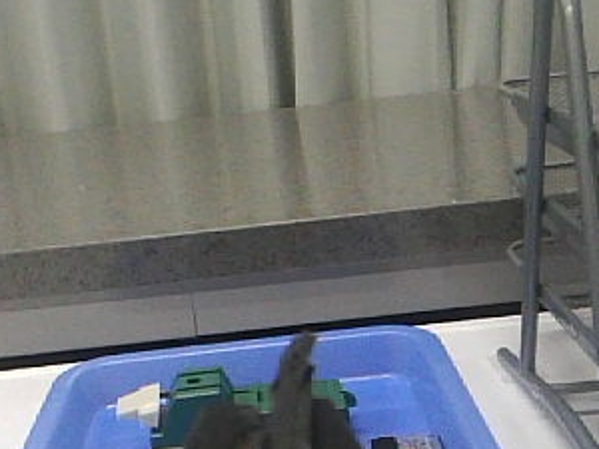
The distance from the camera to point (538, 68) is fifty-four centimetres.
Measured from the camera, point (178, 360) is sixty-eight centimetres away.
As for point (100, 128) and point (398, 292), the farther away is point (100, 128).
